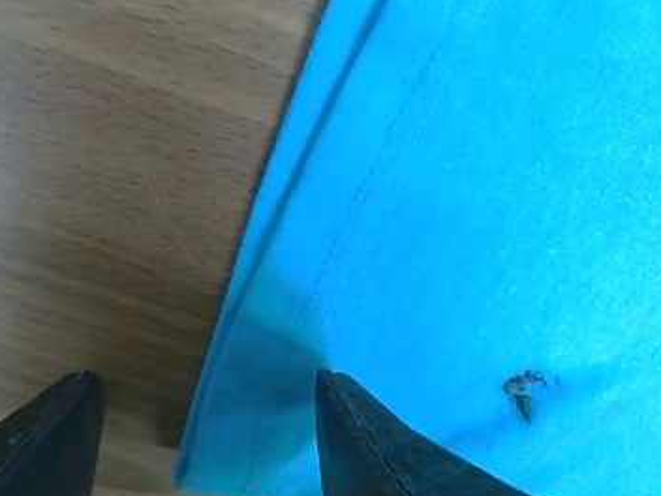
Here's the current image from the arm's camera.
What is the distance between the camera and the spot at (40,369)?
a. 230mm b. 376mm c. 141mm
c
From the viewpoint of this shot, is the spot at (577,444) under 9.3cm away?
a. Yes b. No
b
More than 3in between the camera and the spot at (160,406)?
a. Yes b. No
a
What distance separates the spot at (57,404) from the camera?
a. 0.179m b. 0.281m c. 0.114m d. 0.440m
c
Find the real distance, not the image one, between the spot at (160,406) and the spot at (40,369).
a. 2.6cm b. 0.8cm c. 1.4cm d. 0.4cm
a
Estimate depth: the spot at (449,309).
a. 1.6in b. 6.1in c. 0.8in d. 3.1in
b
